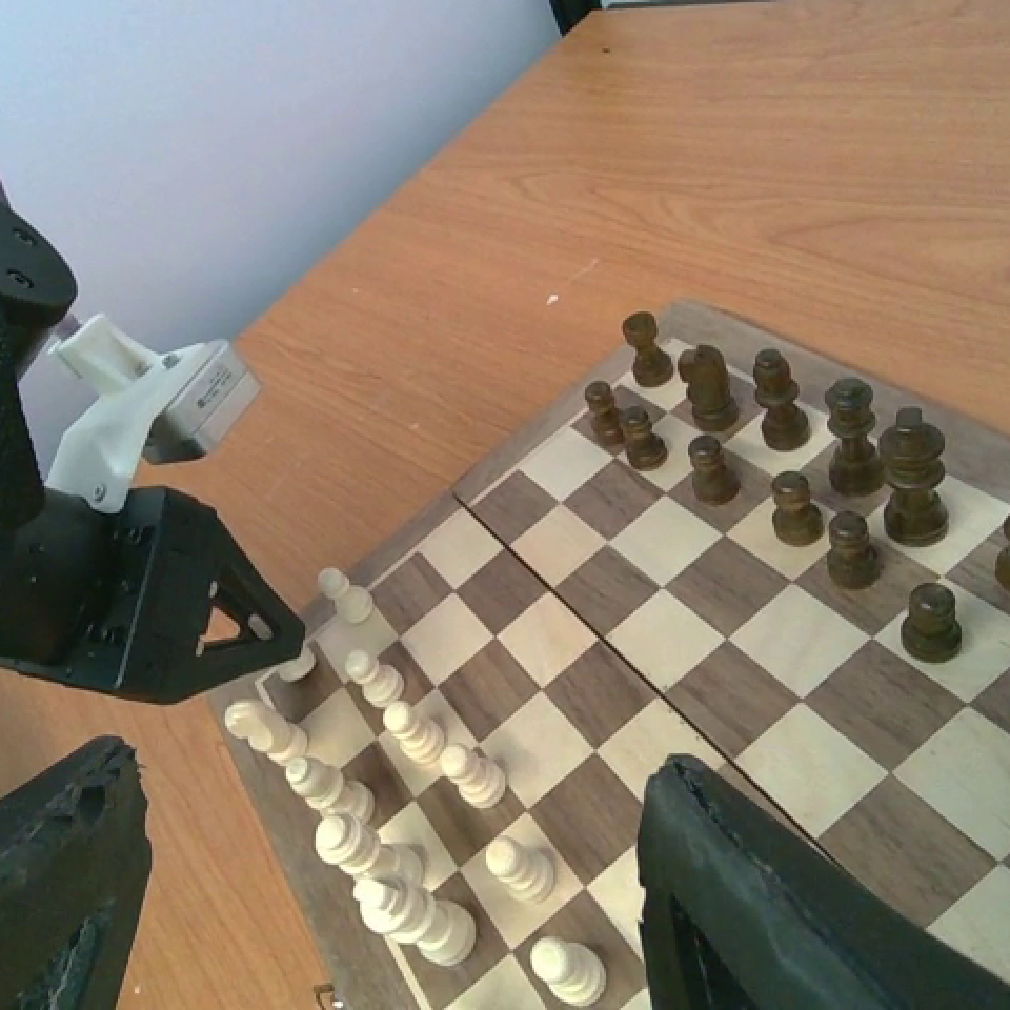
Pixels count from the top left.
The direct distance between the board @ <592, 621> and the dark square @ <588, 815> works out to 70 mm.
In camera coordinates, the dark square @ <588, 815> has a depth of 261 mm.
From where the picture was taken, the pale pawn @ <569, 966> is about 217 mm away.
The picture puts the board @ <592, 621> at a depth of 301 mm.
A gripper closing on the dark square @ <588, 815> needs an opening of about 29 mm.
